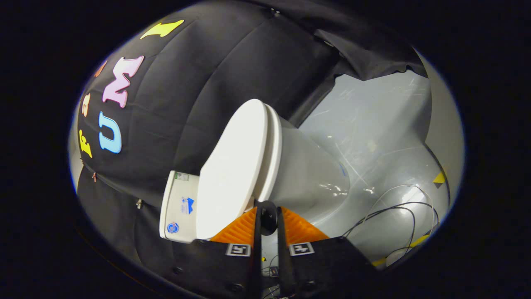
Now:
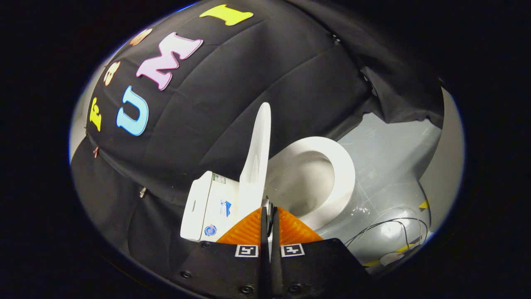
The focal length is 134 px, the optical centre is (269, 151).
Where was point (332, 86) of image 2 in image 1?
[282, 56]
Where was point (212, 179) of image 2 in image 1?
[174, 178]
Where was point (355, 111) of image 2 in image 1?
[326, 77]
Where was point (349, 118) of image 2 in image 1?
[321, 86]
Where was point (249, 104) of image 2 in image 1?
[197, 96]
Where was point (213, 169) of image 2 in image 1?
[188, 168]
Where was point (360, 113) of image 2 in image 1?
[331, 77]
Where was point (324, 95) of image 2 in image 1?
[276, 67]
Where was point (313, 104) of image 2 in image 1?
[265, 79]
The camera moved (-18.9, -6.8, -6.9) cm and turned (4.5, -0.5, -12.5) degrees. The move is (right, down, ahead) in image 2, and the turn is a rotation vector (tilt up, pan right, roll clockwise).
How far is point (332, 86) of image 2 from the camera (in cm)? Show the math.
Same point in image 1: (282, 56)
Lens distortion: too large to triangulate
Estimated depth ~ 68.3 cm
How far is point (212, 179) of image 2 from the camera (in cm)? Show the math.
Same point in image 1: (174, 178)
Lens distortion: too large to triangulate
Estimated depth ~ 55.3 cm
